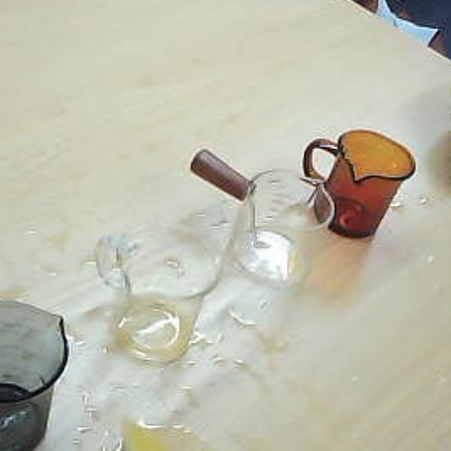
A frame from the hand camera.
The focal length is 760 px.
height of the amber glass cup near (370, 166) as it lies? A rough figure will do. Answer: 62 millimetres
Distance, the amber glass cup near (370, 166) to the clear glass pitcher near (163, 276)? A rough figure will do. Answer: 170 millimetres
